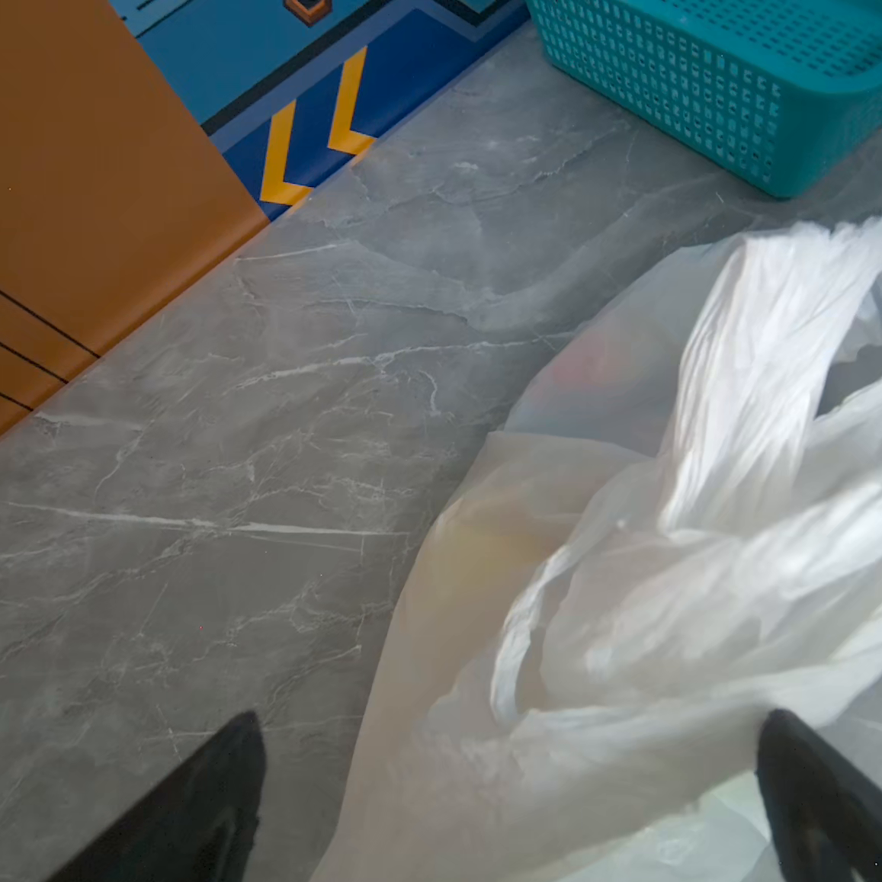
Does the basket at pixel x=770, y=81 lie on the left-hand or right-hand side of the gripper?

It's right for the basket.

What depth would a depth sensor at the camera report for the basket, in millimeters?

It's 297 millimetres away.

